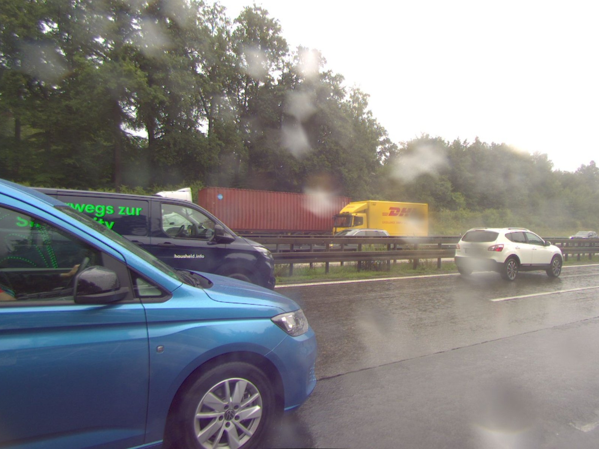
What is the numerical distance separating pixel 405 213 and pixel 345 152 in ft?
116

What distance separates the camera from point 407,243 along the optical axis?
14287mm

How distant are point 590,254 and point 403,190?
43858 mm

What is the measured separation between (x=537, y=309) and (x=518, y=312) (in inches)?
36.9

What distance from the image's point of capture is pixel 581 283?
1010cm

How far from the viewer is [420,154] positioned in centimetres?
7469

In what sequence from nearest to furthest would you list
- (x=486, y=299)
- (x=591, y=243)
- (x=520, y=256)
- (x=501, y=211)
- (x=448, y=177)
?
(x=486, y=299), (x=520, y=256), (x=591, y=243), (x=501, y=211), (x=448, y=177)

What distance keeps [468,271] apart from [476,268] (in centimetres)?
26

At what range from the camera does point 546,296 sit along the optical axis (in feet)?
39.7

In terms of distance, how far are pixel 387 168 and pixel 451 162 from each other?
17.5m

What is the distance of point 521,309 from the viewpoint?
11.5 meters

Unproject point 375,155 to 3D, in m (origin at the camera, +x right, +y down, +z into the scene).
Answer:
(13.98, -12.26, 67.25)

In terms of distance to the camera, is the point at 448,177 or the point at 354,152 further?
the point at 448,177

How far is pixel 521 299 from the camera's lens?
11469mm

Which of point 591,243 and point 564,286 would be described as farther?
point 591,243

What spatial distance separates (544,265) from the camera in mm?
12067

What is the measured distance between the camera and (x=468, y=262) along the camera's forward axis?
11.3 m

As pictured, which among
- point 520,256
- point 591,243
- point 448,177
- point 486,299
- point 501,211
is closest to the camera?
point 486,299

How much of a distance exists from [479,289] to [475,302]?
413mm

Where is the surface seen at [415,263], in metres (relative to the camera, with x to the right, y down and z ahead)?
(4.53, 1.48, 14.23)

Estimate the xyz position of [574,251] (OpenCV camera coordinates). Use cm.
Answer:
(1562, 146, 2049)

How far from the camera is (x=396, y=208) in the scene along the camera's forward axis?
28373 millimetres

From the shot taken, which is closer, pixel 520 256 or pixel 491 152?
pixel 520 256
